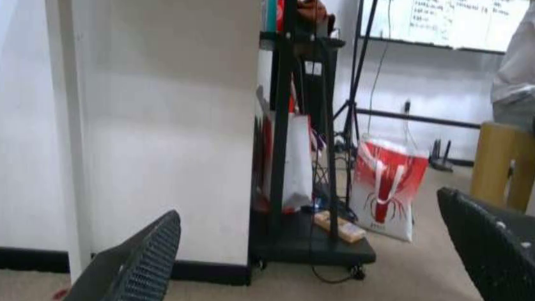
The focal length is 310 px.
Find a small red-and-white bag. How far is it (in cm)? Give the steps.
Location: (386, 194)
Edges: (352, 180), (416, 194)
Size in the image = sqrt((416 - 352)^2 + (194 - 180)^2) = 66 px
Physical size ≈ 26.8 cm
Distance from the camera = focal length * physical size / size in the image = 310 * 26.8 / 66 = 125.9 cm
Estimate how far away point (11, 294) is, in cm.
77.5
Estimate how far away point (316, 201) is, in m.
1.307
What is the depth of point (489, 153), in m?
1.938
